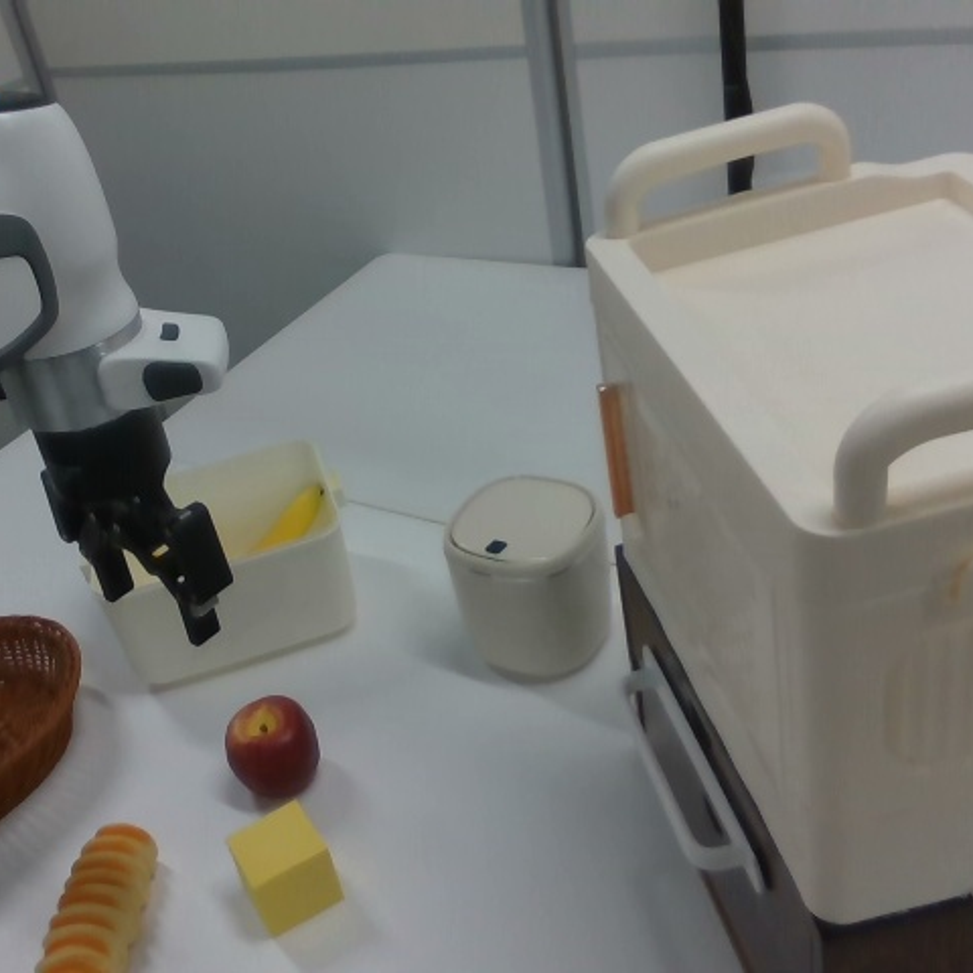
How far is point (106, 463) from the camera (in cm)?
71.8
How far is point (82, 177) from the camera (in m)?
0.649
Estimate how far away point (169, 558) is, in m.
0.762
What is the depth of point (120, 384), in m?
0.690
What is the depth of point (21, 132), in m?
0.618
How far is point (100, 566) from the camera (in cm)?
83.2
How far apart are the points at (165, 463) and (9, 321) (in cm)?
16.1
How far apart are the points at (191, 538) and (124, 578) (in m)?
0.138
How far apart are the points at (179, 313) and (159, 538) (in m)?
0.140
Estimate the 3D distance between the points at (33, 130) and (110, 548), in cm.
30.8
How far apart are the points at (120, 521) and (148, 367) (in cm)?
11.4
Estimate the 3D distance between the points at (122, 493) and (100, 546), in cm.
11.0
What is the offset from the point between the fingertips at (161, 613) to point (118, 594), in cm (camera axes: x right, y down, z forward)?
-3.3, -1.0, 2.5
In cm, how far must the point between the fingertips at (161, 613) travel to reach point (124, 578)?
4.4
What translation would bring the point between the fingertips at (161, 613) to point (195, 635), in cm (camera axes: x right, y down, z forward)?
2.8, 1.0, -4.2
